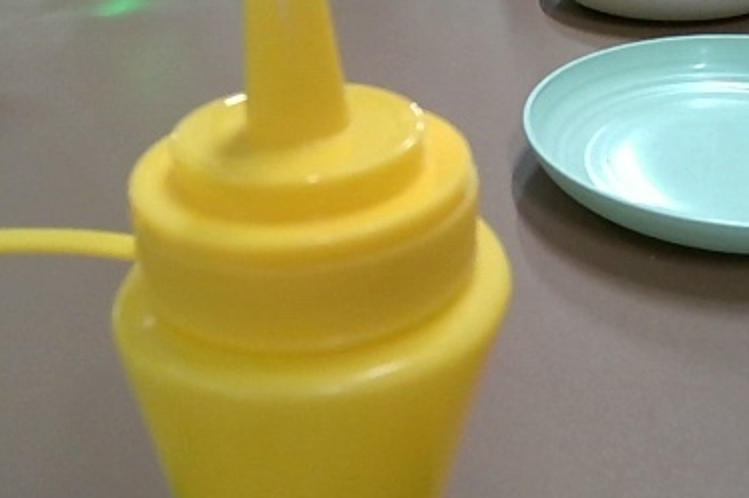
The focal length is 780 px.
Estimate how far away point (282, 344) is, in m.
0.071
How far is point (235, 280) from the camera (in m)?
0.069
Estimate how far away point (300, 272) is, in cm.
6.9
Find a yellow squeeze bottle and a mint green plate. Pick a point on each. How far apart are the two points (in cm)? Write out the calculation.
Yellow squeeze bottle: at (314, 298), depth ≈ 7.0 cm
Mint green plate: at (725, 143), depth ≈ 37.5 cm
Difference in the image plane ≈ 16.2 cm
Depth difference = 37.5 − 7.0 = 30.5 cm
Distance = √(difference in the image plane² + depth difference²) = √(16.2² + 30.5²) = 34.5 cm
